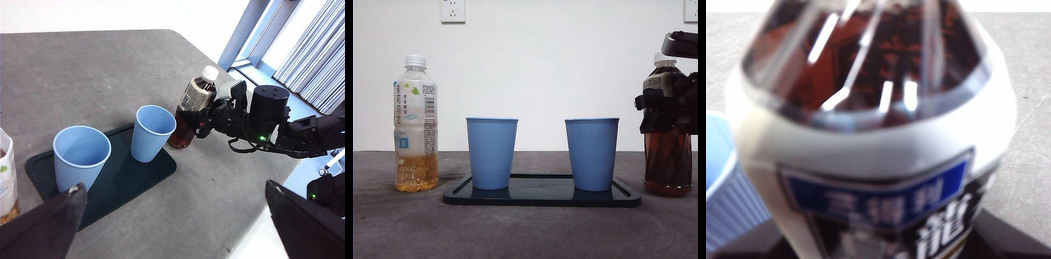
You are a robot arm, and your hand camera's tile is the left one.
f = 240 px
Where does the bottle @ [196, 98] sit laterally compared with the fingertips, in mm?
41 mm right
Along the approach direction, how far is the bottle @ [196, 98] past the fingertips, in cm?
41.2 cm
